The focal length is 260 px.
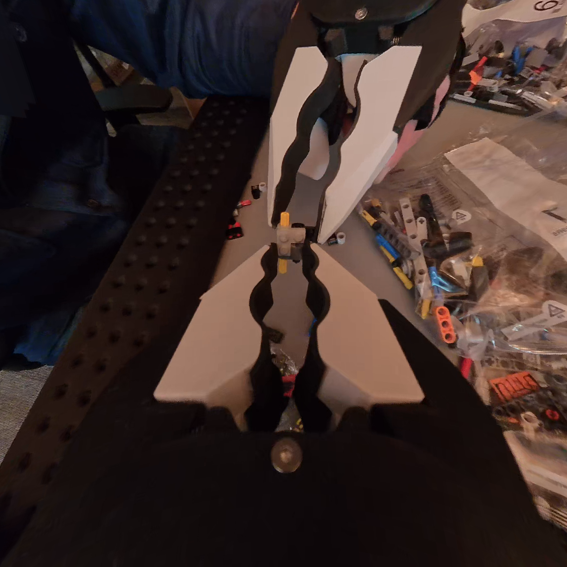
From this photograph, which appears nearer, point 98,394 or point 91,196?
point 98,394

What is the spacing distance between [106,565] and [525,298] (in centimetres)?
22.1

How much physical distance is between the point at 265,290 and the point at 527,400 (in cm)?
16.8

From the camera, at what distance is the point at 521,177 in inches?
8.23

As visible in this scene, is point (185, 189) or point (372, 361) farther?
point (185, 189)

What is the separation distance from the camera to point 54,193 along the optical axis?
0.941ft

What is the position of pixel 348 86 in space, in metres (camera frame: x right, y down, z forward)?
(0.041, -0.122, 0.157)

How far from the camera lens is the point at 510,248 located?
0.189 meters

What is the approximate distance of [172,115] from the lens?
64.63 inches

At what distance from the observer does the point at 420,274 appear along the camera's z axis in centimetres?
19.4

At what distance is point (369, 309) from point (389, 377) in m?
0.026

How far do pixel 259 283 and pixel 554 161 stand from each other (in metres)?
0.309

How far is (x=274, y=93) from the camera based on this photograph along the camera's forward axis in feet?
0.491

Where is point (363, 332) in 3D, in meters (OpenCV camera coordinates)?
(0.025, 0.015, 0.081)

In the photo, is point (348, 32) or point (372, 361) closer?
point (372, 361)

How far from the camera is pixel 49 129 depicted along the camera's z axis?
284 mm

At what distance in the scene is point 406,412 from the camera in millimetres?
61

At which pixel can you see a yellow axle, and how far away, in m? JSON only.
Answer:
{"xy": [284, 221], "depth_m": 0.144}
